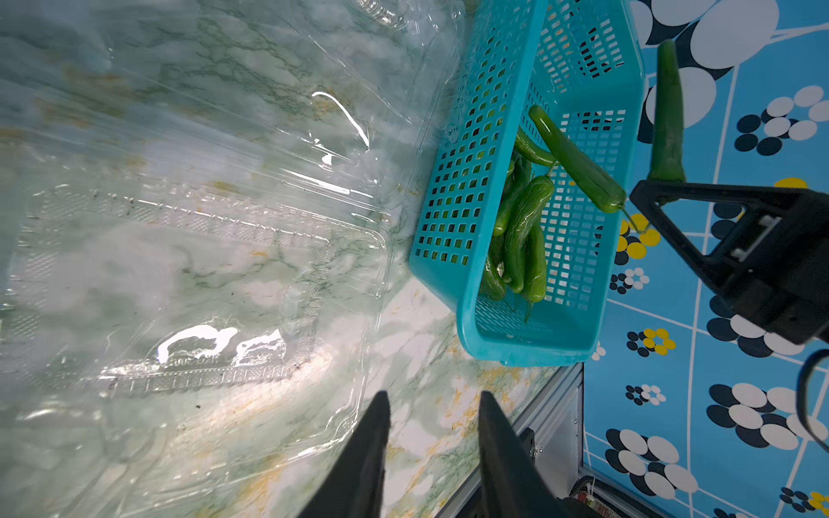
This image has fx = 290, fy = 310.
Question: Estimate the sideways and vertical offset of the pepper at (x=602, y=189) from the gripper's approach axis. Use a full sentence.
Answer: To center the pepper at (x=602, y=189) on the tool axis, the gripper moves 13.8 cm right and 2.0 cm up.

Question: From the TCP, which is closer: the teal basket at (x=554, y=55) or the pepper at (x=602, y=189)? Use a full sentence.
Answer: Of the pepper at (x=602, y=189) and the teal basket, the fingertips are closer to the pepper.

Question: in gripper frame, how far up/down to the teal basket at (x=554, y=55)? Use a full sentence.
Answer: In the gripper's own frame, the vertical correction needed to align with the teal basket at (x=554, y=55) is 12.1 cm up.

